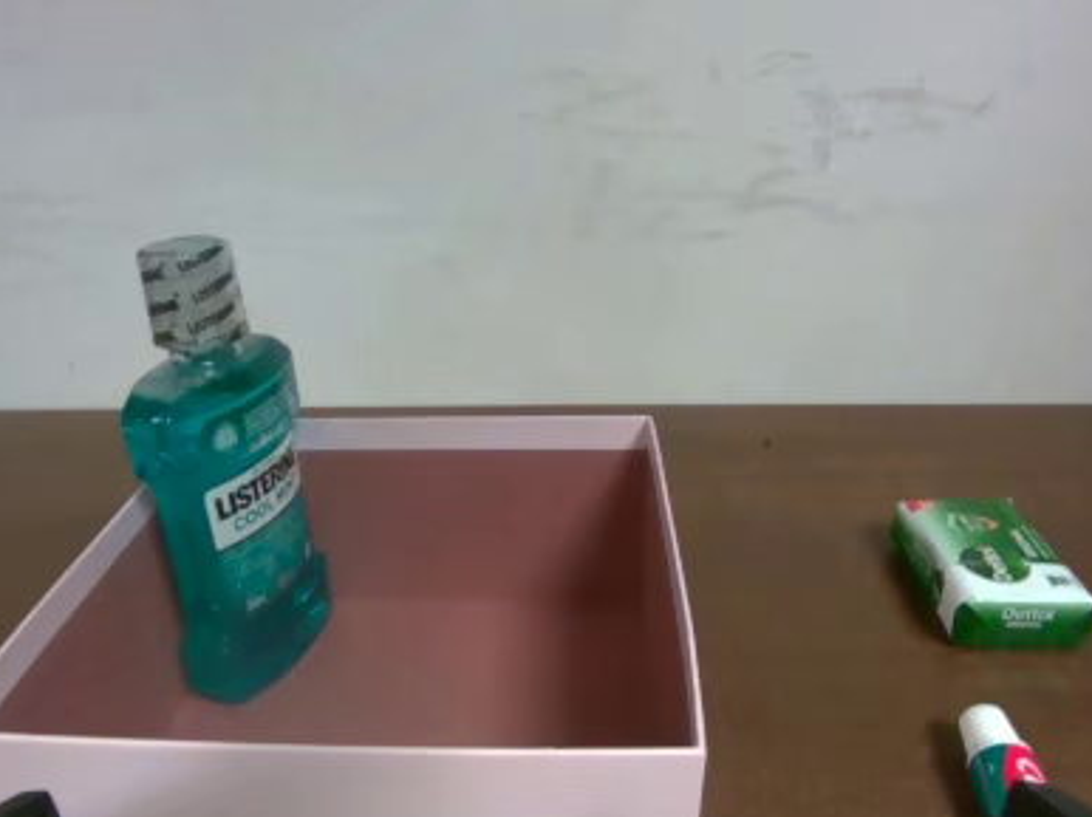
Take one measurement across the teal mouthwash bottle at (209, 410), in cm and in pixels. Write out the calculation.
Physical span ~ 17.6 cm
Edge pixels: (181, 238), (256, 692)
Apparent span = sqrt((256 - 181)**2 + (692 - 238)**2) = 460 px
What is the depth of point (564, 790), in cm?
21.6
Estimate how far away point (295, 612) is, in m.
0.379
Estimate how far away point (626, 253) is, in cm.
58.7
